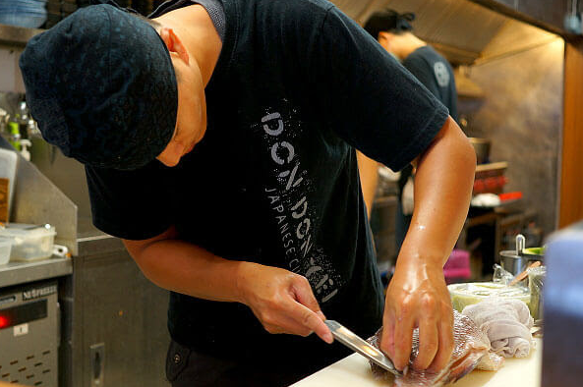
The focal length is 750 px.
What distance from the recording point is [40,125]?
3.56 ft

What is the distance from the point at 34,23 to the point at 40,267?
48.8 inches

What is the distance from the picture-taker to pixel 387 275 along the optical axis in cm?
449

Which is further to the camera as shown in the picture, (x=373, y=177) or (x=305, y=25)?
(x=373, y=177)

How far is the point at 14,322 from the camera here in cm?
272

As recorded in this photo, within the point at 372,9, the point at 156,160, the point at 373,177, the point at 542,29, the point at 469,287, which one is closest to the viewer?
the point at 156,160

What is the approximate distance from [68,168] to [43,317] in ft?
2.98

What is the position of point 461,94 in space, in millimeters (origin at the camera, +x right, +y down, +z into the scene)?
(1597, -929, 7092)

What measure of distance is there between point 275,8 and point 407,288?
554 millimetres

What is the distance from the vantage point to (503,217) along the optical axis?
648cm

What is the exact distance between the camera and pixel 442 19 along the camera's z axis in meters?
6.07

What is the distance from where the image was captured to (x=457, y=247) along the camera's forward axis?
18.8 ft

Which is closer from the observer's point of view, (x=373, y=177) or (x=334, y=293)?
(x=334, y=293)

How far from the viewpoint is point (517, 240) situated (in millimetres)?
1892

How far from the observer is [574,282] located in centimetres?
46

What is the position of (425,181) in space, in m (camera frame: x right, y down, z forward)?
(0.23, -0.02, 1.30)

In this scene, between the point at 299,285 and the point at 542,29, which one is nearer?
the point at 299,285

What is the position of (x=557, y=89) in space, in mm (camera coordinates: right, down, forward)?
(2652, -1034, 7543)

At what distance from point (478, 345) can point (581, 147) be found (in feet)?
23.1

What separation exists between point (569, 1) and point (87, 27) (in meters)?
7.30

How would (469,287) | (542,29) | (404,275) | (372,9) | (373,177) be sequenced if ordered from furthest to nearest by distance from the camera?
(542,29) → (372,9) → (373,177) → (469,287) → (404,275)

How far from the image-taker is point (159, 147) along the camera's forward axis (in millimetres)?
1121

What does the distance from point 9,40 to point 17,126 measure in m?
0.40
